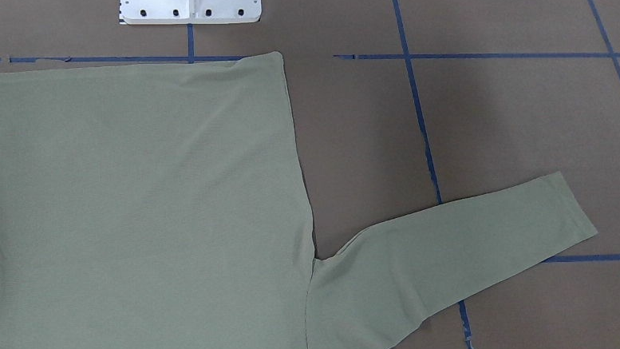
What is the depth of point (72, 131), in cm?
92.1
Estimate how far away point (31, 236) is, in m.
0.84
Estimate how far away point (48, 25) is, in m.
1.01
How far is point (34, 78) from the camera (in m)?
0.96
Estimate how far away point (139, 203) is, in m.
0.87
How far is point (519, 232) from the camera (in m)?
0.88
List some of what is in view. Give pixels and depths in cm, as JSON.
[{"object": "olive green long-sleeve shirt", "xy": [155, 287], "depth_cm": 81.4}]
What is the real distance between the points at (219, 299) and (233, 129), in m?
0.29
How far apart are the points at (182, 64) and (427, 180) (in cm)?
47.0
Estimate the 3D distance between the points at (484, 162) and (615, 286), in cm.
26.9
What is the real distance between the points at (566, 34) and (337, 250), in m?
0.67
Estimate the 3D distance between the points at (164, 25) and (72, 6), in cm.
17.9
